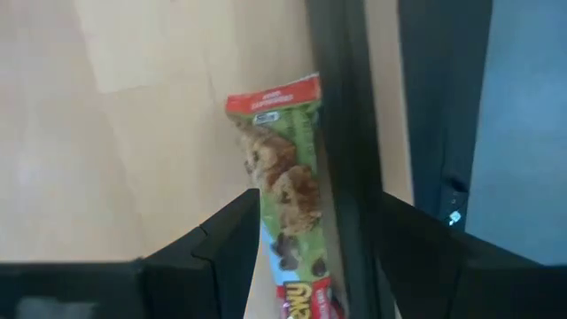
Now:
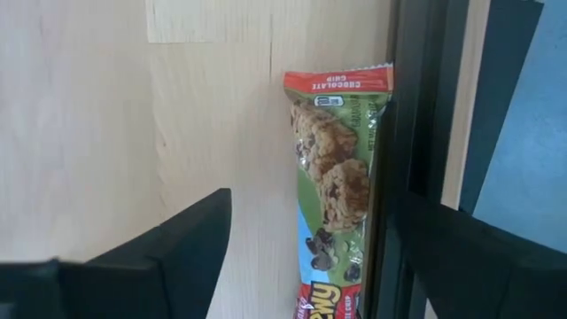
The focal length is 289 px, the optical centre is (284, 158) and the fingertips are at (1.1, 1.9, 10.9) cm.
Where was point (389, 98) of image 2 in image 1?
[319, 105]
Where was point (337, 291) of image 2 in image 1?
[308, 287]
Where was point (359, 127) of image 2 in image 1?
[295, 136]
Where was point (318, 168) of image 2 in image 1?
[266, 180]
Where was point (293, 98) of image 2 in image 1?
[235, 121]
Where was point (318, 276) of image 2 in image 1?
[288, 276]
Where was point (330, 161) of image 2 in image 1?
[275, 172]
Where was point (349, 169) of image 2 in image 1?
[295, 175]
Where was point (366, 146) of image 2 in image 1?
[306, 152]
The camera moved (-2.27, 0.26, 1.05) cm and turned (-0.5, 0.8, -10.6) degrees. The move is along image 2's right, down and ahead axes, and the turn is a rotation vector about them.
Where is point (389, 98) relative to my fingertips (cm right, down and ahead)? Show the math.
Same point in image 1: (319, 105)
Lens distortion: small
Corrected for the turn = (319, 105) rotated by (0.5, -0.8, 10.6) degrees = (324, 109)
Disparity in x = 324 − 389 = -65 px
Pixels from centre = 324 − 284 = 40 px
Depth = (focal length × move right − pixels from centre × move ahead) ÷ disparity = (289 × (-2.27) − 40 × 1.05) ÷ (-65) = (-656.03 − 42) ÷ (-65) = -698.03 ÷ (-65) = 10.7 cm
Right of the camera = (x − centre x) × depth ÷ focal length = (389 − 284) × 10.7 ÷ 289 = 3.9 cm
Down from the camera = (y − centre y) × depth ÷ focal length = (98 − 158) × 10.7 ÷ 289 = -2.2 cm
From the fingertips = (right, down, depth) − fingertips = (3.9, -2.2, 10.7) − (1.1, 1.9, 10.9) = (2.8, -4.1, -0.2) cm
Is that point where the fingertips would close? no
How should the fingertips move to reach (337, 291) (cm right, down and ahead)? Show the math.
Same point in image 1: (308, 287)
Lens distortion: small
Corrected for the turn = (308, 287) rotated by (0.5, -0.8, 10.6) degrees = (280, 286)
Disparity in x = 280 − 337 = -57 px
Pixels from centre = 280 − 284 = -4 px
Depth = (focal length × move right − pixels from centre × move ahead) ÷ disparity = (289 × (-2.27) − (-4) × 1.05) ÷ (-57) = (-656.03 − (-4.2)) ÷ (-57) = -651.83 ÷ (-57) = 11.4 cm
Right of the camera = (x − centre x) × depth ÷ focal length = (337 − 284) × 11.4 ÷ 289 = 2.1 cm
Down from the camera = (y − centre y) × depth ÷ focal length = (291 − 158) × 11.4 ÷ 289 = 5.2 cm
From the fingertips = (right, down, depth) − fingertips = (2.1, 5.2, 11.4) − (1.1, 1.9, 10.9) = (1.0, 3.3, 0.5) cm
Is that point where the fingertips would close? no
